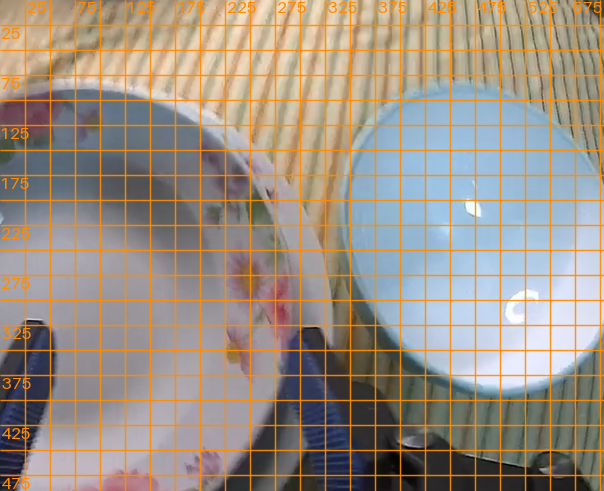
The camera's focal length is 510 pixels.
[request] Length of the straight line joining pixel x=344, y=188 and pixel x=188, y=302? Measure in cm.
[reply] About 7.1 cm
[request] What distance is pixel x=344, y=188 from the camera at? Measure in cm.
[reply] About 15.9 cm
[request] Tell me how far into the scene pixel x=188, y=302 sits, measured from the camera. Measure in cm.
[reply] About 18.4 cm
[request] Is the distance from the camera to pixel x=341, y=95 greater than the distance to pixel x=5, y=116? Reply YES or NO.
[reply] YES
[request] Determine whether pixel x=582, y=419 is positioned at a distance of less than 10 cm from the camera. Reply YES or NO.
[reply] NO
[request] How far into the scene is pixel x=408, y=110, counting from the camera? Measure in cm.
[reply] About 17.7 cm
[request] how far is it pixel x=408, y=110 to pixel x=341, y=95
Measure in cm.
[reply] About 6.8 cm
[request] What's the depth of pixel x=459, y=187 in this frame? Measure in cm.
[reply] About 19.9 cm
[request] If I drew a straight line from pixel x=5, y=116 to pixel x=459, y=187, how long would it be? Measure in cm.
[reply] About 18.6 cm
